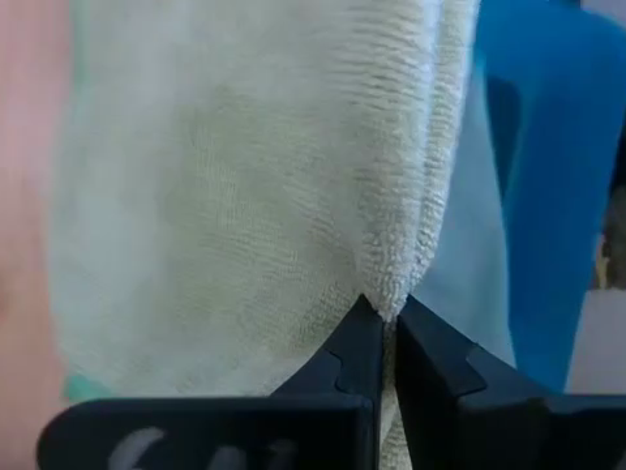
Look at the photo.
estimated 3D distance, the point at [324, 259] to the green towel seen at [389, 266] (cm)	2.6
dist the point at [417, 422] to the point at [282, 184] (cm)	7.7
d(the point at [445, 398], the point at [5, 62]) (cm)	24.3
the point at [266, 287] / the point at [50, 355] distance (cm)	15.4
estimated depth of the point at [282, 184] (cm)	12.7
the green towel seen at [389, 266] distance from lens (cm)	9.5
